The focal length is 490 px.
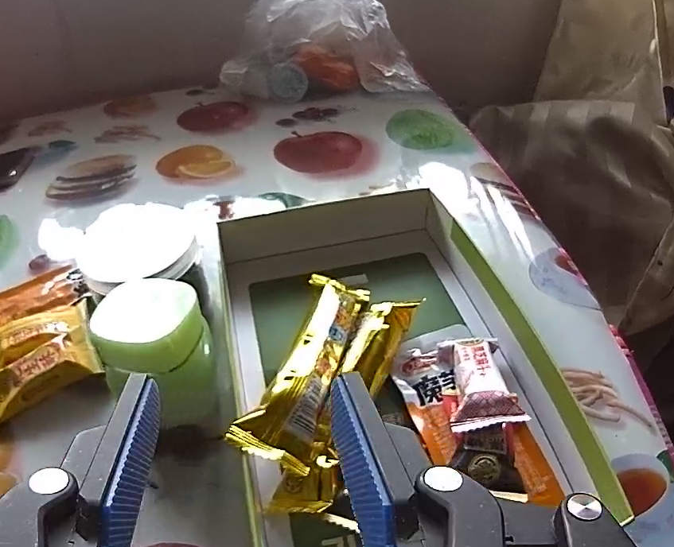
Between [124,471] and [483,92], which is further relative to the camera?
[483,92]

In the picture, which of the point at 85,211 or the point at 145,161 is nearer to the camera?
the point at 85,211

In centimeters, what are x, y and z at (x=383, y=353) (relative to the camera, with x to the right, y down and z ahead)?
(2.4, 4.0, 24.4)

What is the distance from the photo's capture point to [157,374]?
0.202 meters

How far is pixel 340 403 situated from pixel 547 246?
274 millimetres

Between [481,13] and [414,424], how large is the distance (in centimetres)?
62.5

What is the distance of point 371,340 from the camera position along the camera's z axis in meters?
0.242

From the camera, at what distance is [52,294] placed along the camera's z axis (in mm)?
295

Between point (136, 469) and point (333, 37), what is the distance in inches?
19.01

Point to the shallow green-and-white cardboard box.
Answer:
[513, 291]

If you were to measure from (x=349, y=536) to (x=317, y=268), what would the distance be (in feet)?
0.571

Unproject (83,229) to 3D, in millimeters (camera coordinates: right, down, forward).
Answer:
(-207, -36, 363)

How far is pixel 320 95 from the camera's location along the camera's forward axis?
548 mm

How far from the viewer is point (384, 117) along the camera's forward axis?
0.496 metres

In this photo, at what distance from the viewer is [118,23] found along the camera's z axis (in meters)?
0.557

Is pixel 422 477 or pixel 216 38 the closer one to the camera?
pixel 422 477

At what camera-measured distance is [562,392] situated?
208mm

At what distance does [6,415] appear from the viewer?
0.725 ft
